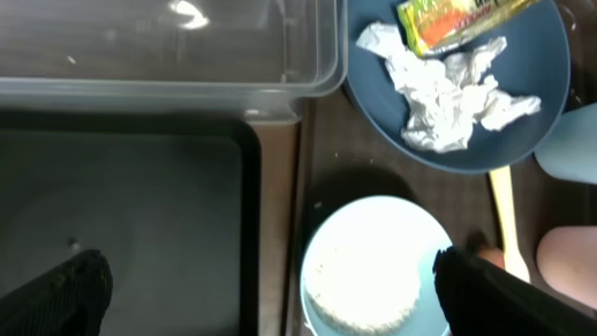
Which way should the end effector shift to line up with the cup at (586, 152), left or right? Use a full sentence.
The side of the gripper that the cup at (586, 152) is on is the right.
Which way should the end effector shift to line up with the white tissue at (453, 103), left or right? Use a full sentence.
The side of the gripper that the white tissue at (453, 103) is on is the right.
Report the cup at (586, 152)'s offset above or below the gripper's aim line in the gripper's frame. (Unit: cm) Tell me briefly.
You'd move 6.8 centimeters down.
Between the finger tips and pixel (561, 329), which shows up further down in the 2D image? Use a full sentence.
Pixel (561, 329) is further down in the 2D image.
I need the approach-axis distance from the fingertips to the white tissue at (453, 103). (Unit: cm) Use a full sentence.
Looking down the gripper's axis, the fingertips are behind the white tissue at (453, 103) by 21.4 centimeters.
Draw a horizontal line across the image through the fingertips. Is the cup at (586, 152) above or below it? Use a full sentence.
The cup at (586, 152) appears above the fingertips in the image.
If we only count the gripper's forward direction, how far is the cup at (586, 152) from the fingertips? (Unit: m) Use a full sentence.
The along-axis distance from the fingertips to the cup at (586, 152) works out to 0.183 meters.
